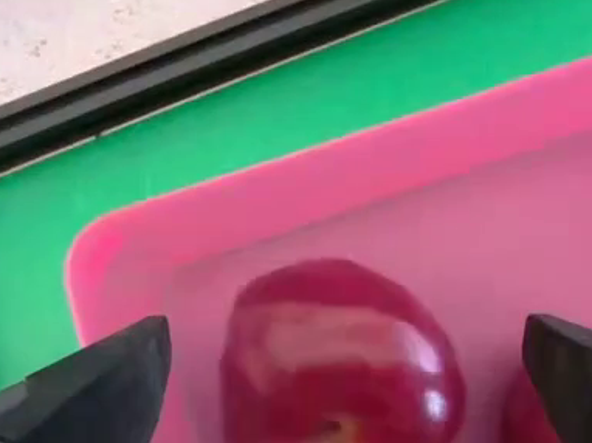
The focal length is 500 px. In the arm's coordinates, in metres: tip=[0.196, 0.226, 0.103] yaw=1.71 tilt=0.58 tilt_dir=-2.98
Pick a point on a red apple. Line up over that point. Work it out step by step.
Red apple: pixel (343, 384)
Where the gripper would land: (328, 361)
Offset right in the picture ≈ 0.002 m
Offset up in the picture ≈ -0.009 m
Picture right, in the arm's axes = (cos(yaw), sin(yaw)) = (cos(1.71), sin(1.71)) = (-0.139, 0.990)
Picture up, in the arm's axes = (-sin(yaw), cos(yaw)) = (-0.990, -0.139)
Move = offset right × picture right + offset up × picture up = 0.002 × (-0.139, 0.990) + (-0.009) × (-0.990, -0.139) = (0.009, 0.003) m
Target = tip + move = (0.196, 0.226) + (0.009, 0.003) = (0.205, 0.229) m
Length of the move = √(0.009² + 0.003²) = 0.009 m
Lined up before the move (within 0.02 m)? 0.009 < 0.02, so yes
